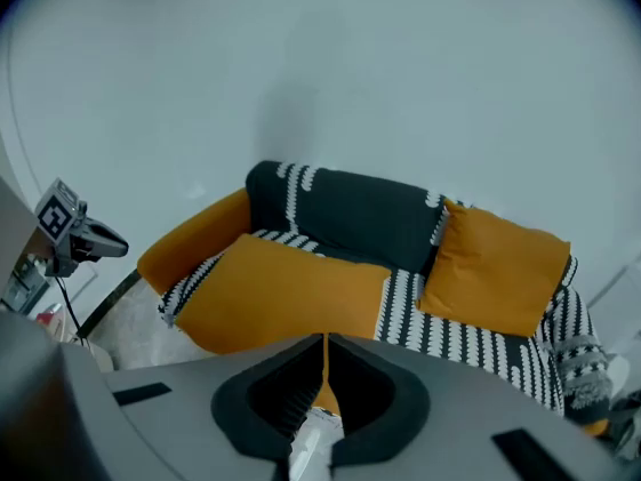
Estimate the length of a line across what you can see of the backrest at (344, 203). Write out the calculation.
True size ≈ 28.6 cm
Endpoints: (333, 246), (352, 173)
Size in the image = √((352 − 333)² + (246 − 173)²) = 75 px
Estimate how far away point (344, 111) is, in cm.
47.7
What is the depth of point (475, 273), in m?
0.355
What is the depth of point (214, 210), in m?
0.615
